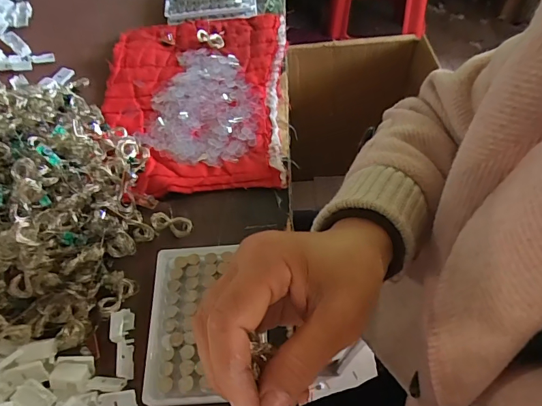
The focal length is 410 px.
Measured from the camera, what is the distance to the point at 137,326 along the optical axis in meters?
0.35

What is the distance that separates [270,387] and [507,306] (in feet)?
0.41

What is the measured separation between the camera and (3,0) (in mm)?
649

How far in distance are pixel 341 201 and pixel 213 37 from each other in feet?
1.26

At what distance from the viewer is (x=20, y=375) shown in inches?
12.11

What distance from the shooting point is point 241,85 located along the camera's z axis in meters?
0.51

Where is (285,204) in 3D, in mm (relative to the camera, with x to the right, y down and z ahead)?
(14, 1, 413)

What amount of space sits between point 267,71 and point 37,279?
34.9 cm

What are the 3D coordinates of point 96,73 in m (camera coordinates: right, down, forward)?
(-0.227, -0.167, 0.536)

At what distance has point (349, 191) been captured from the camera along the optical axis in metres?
0.28

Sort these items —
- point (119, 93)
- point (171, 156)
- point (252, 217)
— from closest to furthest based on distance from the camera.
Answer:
point (252, 217) < point (171, 156) < point (119, 93)

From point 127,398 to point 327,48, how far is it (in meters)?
0.81

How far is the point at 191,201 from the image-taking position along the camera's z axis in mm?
421

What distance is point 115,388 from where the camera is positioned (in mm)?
307

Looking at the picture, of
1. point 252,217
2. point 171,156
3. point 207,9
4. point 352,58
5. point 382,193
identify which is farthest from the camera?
point 352,58

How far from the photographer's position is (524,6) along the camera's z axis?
1.68 meters

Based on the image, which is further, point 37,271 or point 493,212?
point 37,271

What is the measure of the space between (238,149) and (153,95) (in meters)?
0.15

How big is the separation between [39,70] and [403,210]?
1.786ft

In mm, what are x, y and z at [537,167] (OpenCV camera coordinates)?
(128, -17, 198)

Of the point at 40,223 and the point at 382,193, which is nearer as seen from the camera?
the point at 382,193

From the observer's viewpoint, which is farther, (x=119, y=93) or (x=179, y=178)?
(x=119, y=93)

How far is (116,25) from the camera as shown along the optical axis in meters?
0.70
